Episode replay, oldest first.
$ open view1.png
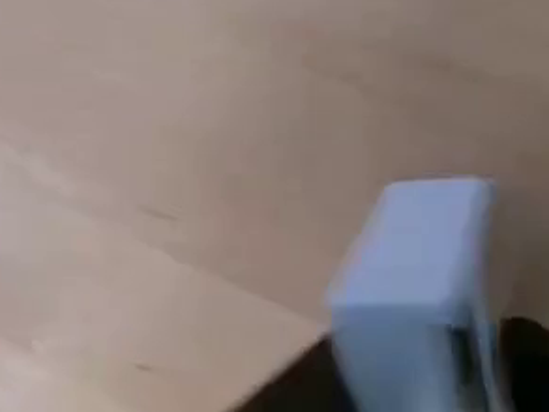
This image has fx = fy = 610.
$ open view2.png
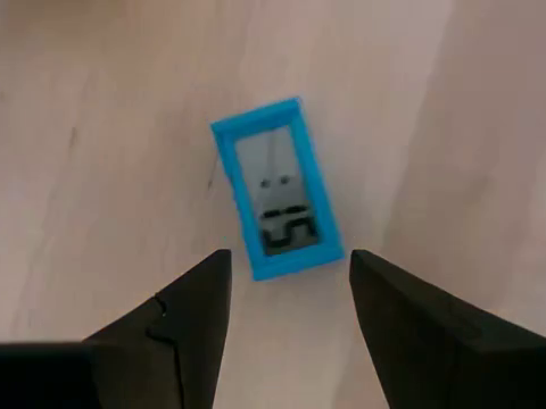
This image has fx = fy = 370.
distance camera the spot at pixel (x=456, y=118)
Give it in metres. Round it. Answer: 0.15m or so.
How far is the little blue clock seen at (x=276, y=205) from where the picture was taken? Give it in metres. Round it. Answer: The camera is 0.14m from the little blue clock seen at (x=276, y=205).
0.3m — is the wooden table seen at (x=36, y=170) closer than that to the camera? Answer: Yes
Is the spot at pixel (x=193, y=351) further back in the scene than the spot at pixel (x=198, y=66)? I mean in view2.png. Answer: No
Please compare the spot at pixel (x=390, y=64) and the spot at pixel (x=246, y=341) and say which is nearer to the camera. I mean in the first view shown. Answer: The spot at pixel (x=390, y=64) is closer to the camera.
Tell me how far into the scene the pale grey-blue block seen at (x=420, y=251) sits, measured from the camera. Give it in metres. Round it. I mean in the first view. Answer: The depth is 0.08m.
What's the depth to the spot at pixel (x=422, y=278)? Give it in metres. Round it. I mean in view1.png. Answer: Estimated at 0.07m.
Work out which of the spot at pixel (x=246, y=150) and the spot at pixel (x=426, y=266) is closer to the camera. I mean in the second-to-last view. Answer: I'd say the spot at pixel (x=426, y=266).
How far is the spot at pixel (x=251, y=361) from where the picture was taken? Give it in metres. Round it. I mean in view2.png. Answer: 0.15m, roughly.
